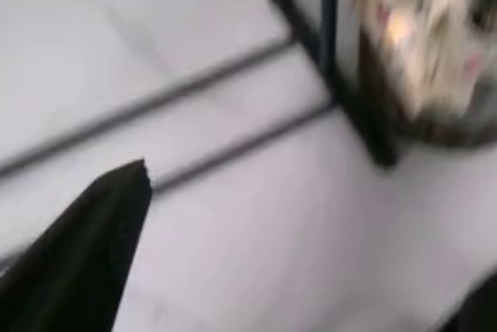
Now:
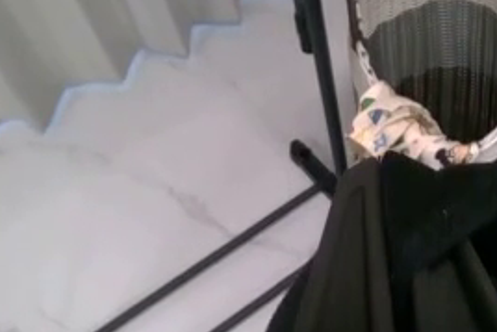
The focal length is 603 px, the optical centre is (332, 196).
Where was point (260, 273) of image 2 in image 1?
[205, 133]
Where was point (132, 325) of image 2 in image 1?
[38, 170]
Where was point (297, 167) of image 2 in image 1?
[273, 10]
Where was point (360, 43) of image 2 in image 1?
out of view
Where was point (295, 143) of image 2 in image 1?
out of view
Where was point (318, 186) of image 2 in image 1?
[295, 36]
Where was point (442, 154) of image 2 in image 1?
[477, 12]
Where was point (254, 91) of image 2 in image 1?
out of view
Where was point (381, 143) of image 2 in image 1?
out of view
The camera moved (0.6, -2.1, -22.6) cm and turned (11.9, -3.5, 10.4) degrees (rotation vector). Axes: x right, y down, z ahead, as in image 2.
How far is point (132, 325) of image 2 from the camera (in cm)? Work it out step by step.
Same point in image 1: (38, 170)
Lens distortion: small
Corrected for the turn = (38, 170) rotated by (-11.9, 3.5, -10.4) degrees = (88, 345)
Disparity in x = 88 − 132 = -44 px
Pixels from centre = 88 − 332 = -244 px
Depth = (focal length × move right − pixels from centre × move ahead) / disparity = (603 × 0.6 − (-244) × (-22.6)) / (-44) = (361.8 − 5514.4) / (-44) = -5152.6 / (-44) = 117.1 cm
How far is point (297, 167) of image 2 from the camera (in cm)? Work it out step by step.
Same point in image 1: (273, 10)
Lens distortion: small
Corrected for the turn = (273, 10) rotated by (-11.9, 3.5, -10.4) degrees = (291, 150)
Disparity in y = 150 − 167 = -17 px
Pixels from centre = 150 − 196 = -46 px
Depth = (focal length × move down − pixels from centre × move ahead) / disparity = (603 × (-2.1) − (-46) × (-22.6)) / (-17) = (-1266.3 − 1039.6) / (-17) = -2305.9 / (-17) = 135.6 cm
